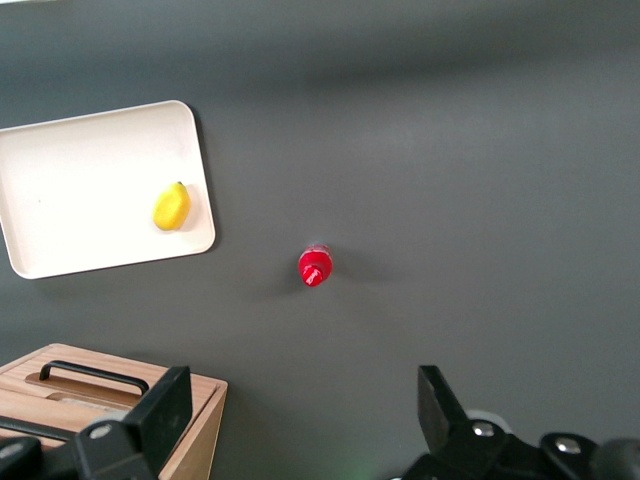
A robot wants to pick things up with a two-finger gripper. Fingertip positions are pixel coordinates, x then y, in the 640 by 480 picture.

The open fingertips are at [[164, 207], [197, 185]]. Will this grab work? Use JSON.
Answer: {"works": false, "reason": "finger_hits_object"}

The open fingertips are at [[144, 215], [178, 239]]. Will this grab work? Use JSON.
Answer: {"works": false, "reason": "slips"}

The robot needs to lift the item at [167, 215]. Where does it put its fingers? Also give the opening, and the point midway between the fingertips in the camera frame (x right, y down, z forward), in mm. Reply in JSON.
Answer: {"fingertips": [[152, 196], [198, 217]], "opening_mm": 87, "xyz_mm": [-259, -58, 668]}

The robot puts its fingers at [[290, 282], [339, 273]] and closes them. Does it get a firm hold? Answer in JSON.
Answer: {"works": true}

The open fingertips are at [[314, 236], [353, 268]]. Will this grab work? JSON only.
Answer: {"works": false, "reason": "misses"}

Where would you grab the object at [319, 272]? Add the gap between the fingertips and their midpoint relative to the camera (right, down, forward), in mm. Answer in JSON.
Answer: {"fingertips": [[297, 259], [334, 279]], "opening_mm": 59, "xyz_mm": [-12, 42, 547]}

